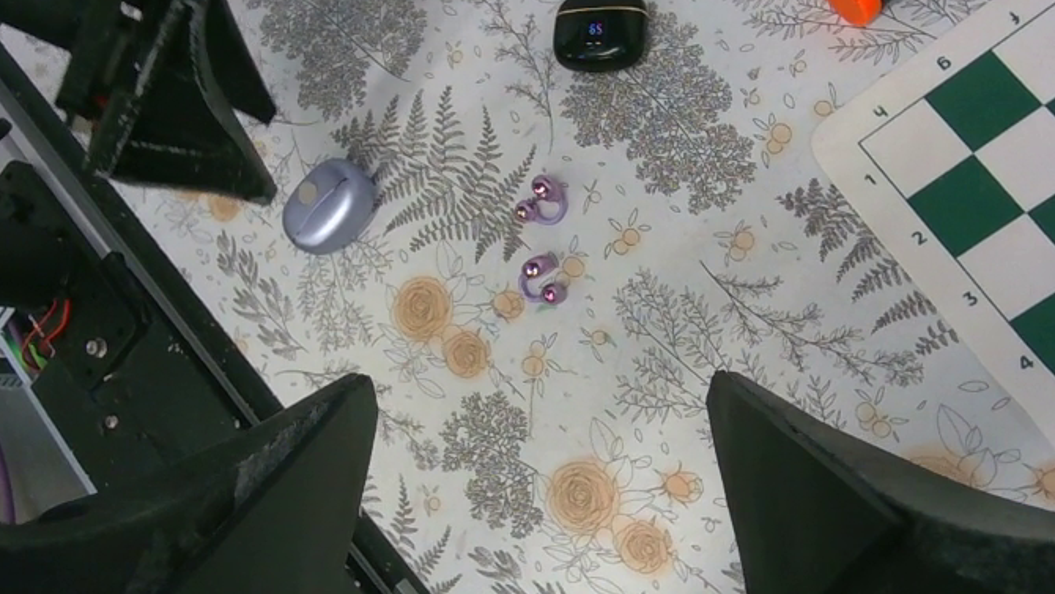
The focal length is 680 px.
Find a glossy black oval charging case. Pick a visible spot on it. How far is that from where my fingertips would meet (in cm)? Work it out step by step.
Where the fingertips would meet: at (541, 389), depth ≈ 14.9 cm
Glossy black oval charging case: at (600, 29), depth ≈ 37.5 cm
Ahead = object depth − fingertip depth = 37.5 − 14.9 = 22.6 cm
Right of the fingertips ≈ 3.2 cm
Down from the fingertips ≈ -17.1 cm
Total distance = √(ahead² + right² + down²) = √(22.6² + 3.2² + (-17.1)²) = 28.5 cm
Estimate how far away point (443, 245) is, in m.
0.418
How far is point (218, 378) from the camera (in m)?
0.468
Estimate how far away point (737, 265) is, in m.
0.362
